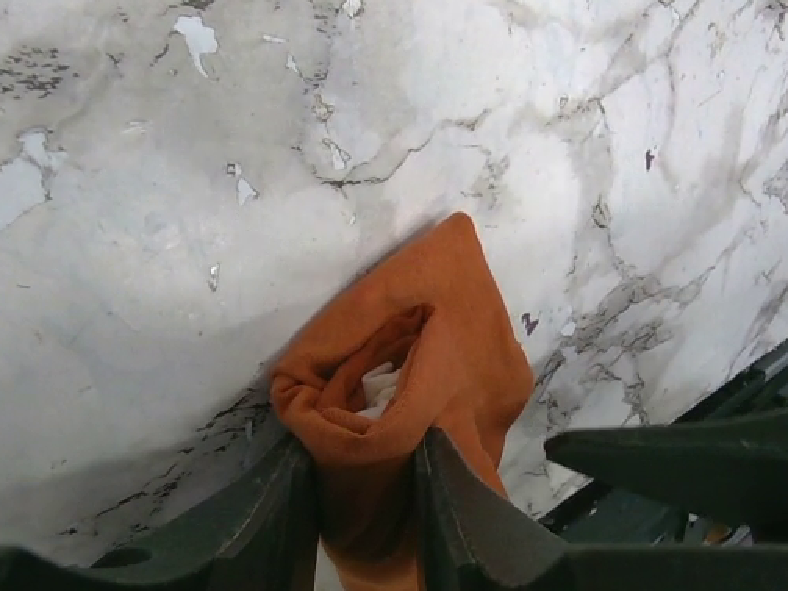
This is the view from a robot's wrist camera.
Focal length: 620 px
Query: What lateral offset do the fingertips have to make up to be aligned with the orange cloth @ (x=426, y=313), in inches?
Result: It comes to 0.6 in to the right.
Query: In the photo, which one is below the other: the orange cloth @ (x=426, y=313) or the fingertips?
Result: The fingertips appear below the orange cloth @ (x=426, y=313) in the photo.
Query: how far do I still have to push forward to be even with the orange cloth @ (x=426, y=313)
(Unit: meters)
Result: Looks like 0.027 m.
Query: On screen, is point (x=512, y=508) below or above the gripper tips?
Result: Point (x=512, y=508) appears below the gripper tips in the picture.
